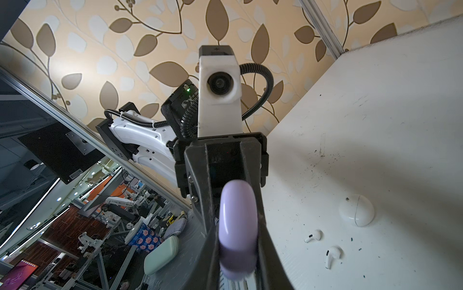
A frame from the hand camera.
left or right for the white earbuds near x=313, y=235 Right.
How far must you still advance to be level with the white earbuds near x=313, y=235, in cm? The white earbuds near x=313, y=235 is 13.1 centimetres ahead.
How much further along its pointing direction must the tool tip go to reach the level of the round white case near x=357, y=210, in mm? The round white case near x=357, y=210: 121 millimetres.
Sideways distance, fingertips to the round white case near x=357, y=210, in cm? Approximately 19.3 centimetres right.
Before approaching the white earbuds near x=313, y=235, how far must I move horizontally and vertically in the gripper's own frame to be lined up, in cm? Move 14.2 centimetres right and 19.5 centimetres down.
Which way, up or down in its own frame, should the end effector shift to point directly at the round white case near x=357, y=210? Shift down.
